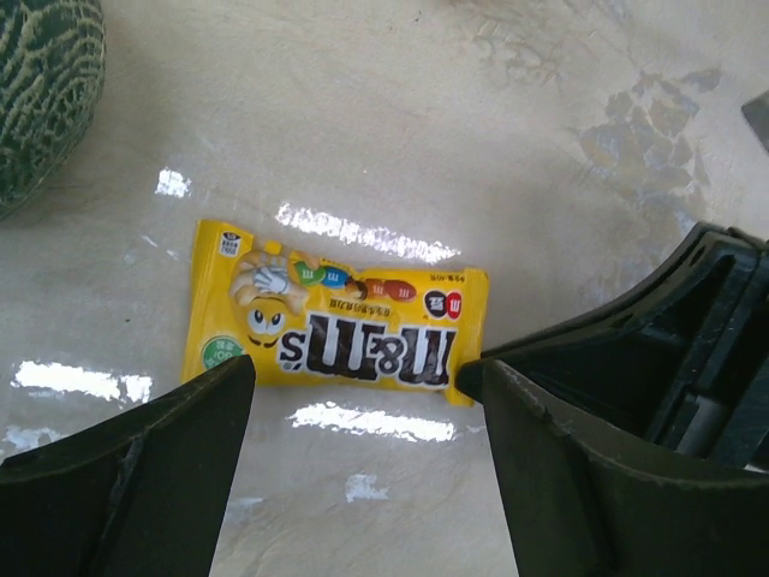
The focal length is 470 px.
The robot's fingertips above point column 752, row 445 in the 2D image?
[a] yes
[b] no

[a] yes

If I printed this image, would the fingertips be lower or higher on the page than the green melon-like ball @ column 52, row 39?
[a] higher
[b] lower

[b] lower

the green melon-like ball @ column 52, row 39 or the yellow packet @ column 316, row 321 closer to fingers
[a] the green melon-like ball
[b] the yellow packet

[b] the yellow packet

